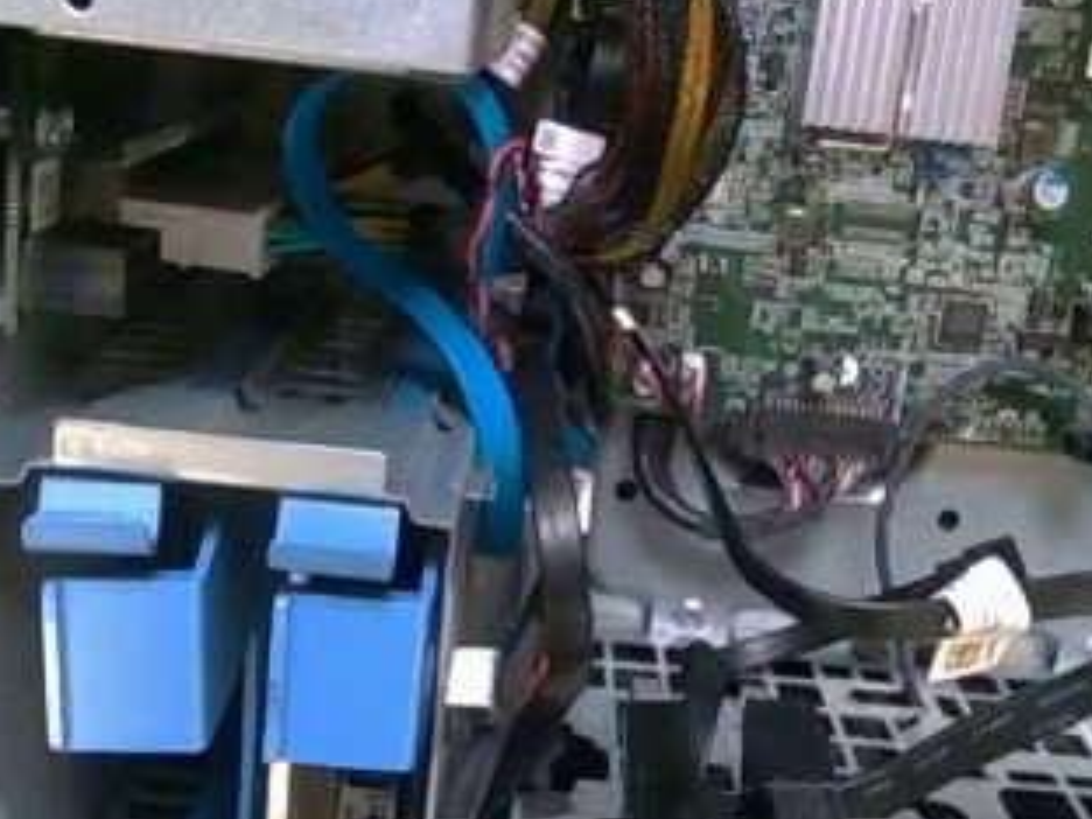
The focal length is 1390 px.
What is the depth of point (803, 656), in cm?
34.4
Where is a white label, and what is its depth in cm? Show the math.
Pixel: (992, 603)
Edge pixels: (929, 672), (1018, 583)
Apparent span = √((1018 − 929)² + (672 − 583)²) = 126 px
Real span ≈ 2.1 cm
Distance from the camera = focal length × real span ÷ apparent span = 1390 × 2.1 ÷ 126 = 23.2 cm
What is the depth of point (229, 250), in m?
0.23
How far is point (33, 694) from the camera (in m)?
0.23
